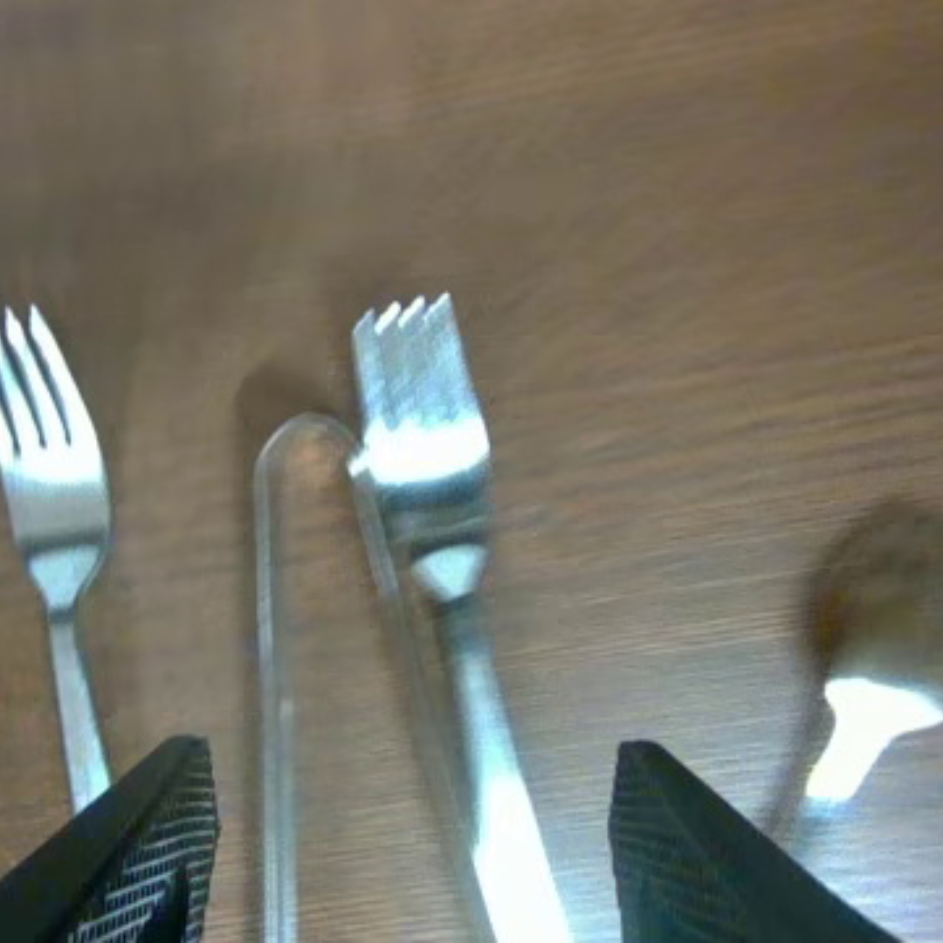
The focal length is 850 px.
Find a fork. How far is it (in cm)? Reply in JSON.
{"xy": [40, 433], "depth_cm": 20.9}
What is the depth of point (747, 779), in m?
0.210
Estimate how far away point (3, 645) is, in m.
0.213
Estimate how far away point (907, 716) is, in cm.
20.9
